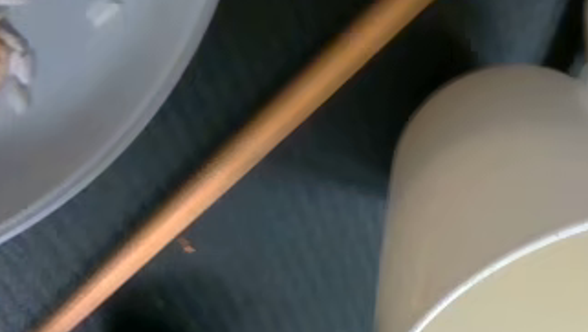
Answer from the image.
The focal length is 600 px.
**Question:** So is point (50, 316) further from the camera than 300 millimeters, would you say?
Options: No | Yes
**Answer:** No

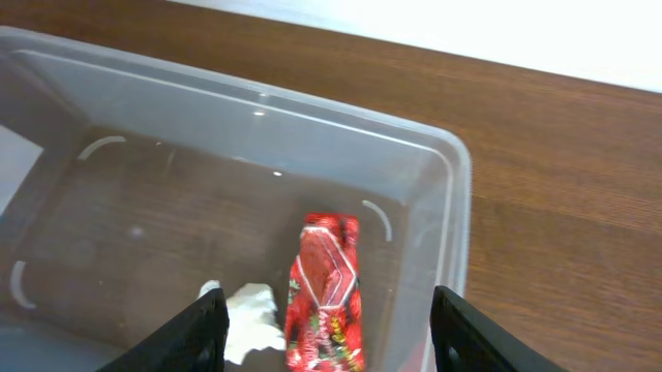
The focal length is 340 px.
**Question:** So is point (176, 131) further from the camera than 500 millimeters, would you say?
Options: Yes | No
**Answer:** No

